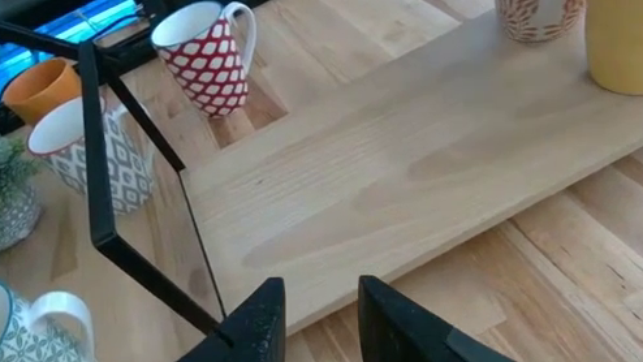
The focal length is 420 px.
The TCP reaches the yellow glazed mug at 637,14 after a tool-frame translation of 20 cm right, 8 cm up and 18 cm forward.
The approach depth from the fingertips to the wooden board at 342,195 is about 21 cm.
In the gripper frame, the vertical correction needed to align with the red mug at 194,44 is 7 cm up.
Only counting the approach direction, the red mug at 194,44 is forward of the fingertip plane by 37 cm.
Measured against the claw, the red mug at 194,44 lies left.
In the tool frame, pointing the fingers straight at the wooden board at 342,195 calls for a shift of 4 cm right and 4 cm down.
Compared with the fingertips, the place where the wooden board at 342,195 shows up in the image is higher.
